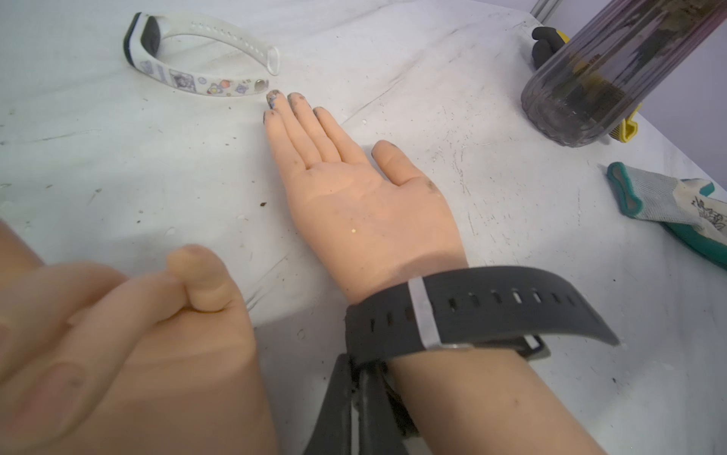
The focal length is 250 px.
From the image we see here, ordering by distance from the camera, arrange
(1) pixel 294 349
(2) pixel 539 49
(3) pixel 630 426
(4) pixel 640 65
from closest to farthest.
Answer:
(1) pixel 294 349, (3) pixel 630 426, (4) pixel 640 65, (2) pixel 539 49

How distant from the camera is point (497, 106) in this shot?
0.300 metres

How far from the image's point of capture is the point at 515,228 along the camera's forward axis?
20.7cm

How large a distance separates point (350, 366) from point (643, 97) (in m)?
0.372

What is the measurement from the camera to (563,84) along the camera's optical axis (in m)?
0.276

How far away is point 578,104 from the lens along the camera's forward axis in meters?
0.276

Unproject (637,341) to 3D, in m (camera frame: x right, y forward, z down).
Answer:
(0.205, 0.186, 0.080)

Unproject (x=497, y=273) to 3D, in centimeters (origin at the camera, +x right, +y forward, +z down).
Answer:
(5.1, 9.4, 1.7)

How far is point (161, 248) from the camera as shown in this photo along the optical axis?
0.127 m

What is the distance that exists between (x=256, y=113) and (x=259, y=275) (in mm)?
117

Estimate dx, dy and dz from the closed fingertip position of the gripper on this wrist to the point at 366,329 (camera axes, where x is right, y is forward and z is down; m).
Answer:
(0.003, 0.001, -0.013)

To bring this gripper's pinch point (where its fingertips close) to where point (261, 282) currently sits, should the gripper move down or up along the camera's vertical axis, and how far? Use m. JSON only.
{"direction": "up", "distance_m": 0.022}

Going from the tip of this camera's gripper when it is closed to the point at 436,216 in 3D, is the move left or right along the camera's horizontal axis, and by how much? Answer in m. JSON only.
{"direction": "right", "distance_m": 0.042}

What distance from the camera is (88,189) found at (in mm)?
131

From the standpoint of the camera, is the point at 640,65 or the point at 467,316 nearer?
the point at 467,316

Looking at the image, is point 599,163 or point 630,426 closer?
point 630,426

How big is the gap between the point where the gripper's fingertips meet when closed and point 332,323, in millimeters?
40

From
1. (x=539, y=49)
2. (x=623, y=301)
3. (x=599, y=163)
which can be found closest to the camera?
(x=623, y=301)

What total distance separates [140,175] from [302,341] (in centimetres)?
12.4

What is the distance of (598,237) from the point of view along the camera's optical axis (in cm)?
23.3

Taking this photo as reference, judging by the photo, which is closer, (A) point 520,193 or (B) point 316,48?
(A) point 520,193

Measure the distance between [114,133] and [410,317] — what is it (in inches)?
7.48

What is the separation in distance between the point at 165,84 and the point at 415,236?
197 mm

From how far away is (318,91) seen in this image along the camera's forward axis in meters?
0.220

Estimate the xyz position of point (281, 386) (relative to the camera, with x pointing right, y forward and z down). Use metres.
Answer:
(-0.034, 0.114, 0.068)

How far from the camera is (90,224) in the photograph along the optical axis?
0.123 m

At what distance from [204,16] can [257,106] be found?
9.1 centimetres
